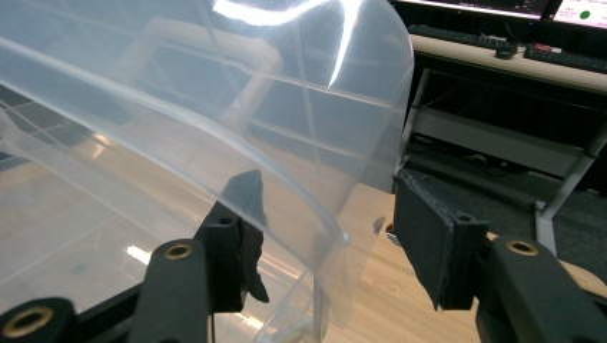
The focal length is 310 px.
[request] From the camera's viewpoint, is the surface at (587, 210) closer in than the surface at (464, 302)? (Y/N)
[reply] N
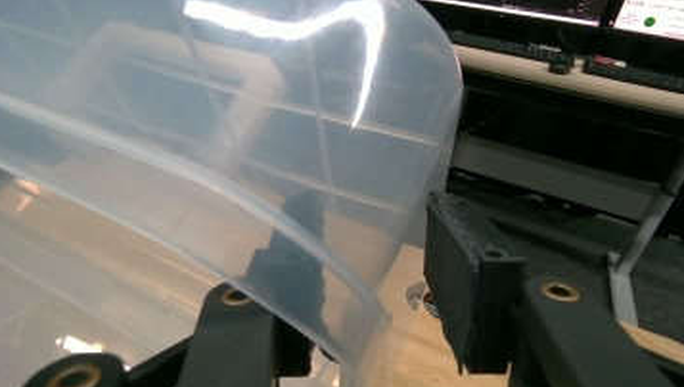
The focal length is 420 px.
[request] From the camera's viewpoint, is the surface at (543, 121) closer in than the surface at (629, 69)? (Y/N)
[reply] N
